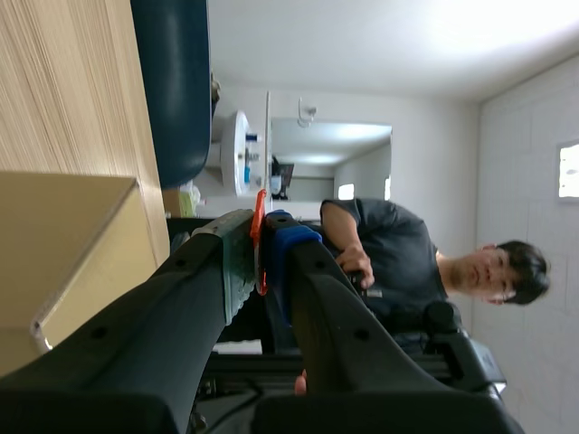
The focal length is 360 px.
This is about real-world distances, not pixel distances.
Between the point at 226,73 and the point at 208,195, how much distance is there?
2.870 feet

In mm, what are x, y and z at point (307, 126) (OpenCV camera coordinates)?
(96, -698, 2793)

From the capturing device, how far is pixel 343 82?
100.57 inches

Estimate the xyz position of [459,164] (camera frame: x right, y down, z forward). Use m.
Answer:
(1.295, -0.399, 2.779)

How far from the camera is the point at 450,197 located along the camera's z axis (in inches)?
109.55

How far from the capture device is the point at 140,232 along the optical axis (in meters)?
0.205

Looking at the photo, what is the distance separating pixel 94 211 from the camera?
165 mm

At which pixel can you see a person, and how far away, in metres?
[407,262], 1.112 metres

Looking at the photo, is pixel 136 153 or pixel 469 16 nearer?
pixel 136 153

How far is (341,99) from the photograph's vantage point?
2.733 metres

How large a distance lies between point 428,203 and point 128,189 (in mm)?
2837

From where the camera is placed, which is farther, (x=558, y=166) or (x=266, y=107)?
(x=266, y=107)

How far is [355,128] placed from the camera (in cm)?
280.0

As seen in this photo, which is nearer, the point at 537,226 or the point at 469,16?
the point at 469,16

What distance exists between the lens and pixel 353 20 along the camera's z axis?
5.876ft

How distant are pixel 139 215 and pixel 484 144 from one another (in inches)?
118.92

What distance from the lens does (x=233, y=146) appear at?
7.776 ft

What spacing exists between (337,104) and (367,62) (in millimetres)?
524
